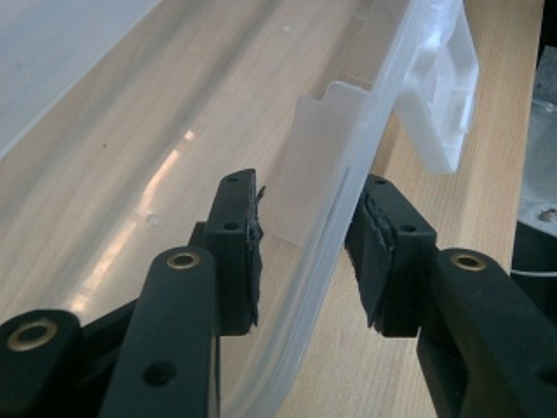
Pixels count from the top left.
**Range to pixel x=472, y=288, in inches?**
2.6 inches.

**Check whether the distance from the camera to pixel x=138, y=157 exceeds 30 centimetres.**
No.

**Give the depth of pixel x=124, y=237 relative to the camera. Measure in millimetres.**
175 millimetres.

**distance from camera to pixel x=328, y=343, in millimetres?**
164 millimetres.

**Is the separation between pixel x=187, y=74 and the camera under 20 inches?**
Yes.

